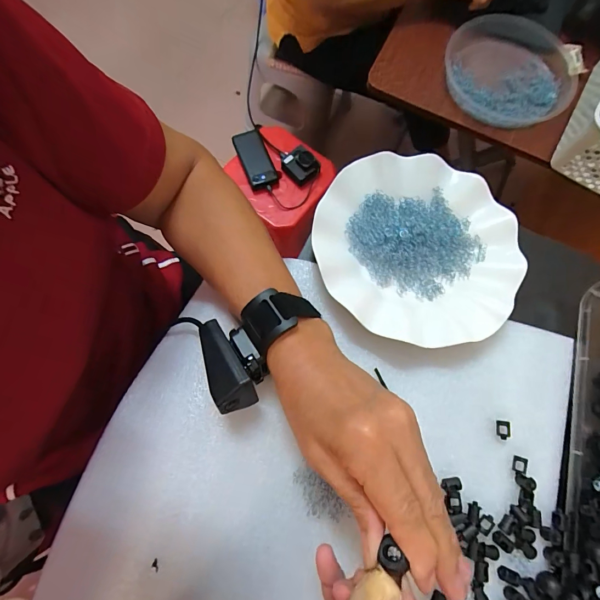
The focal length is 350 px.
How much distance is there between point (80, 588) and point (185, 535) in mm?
86

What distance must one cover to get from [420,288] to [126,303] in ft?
1.019

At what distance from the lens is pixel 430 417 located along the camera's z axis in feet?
0.940

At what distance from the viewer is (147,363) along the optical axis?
0.330 meters

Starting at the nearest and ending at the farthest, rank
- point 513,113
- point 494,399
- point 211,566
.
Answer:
1. point 211,566
2. point 494,399
3. point 513,113

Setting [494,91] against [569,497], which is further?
[494,91]

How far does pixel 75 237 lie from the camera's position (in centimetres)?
25.2

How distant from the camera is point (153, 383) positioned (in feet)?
1.033

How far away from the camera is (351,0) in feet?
2.213

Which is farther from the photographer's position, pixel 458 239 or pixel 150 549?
pixel 458 239

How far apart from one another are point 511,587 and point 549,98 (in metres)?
0.767

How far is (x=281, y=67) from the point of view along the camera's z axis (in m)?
0.910

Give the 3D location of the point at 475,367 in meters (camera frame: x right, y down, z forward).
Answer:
(0.150, 0.058, 0.296)

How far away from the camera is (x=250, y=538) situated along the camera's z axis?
25.9 cm

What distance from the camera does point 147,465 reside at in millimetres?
279

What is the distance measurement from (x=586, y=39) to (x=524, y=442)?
871 millimetres

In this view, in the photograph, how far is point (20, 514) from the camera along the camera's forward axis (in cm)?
62.3

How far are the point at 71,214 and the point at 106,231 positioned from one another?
50 millimetres

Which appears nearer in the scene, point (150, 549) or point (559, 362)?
point (150, 549)

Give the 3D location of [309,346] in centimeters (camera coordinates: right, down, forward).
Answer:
(0.6, 3.2, 23.7)

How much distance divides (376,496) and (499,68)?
84.9cm

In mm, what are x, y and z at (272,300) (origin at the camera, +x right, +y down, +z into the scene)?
(-20, 1, 248)

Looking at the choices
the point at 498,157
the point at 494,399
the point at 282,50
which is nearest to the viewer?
the point at 494,399
